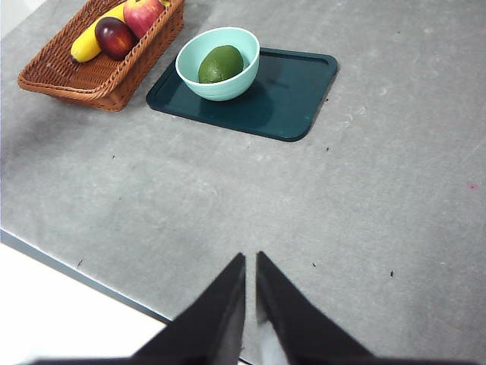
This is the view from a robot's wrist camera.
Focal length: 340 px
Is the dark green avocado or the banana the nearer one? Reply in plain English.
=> The nearer to the camera, of the dark green avocado and the banana, is the dark green avocado.
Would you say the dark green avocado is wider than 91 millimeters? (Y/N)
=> N
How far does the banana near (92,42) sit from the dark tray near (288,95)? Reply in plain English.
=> The dark tray and the banana are 353 millimeters apart.
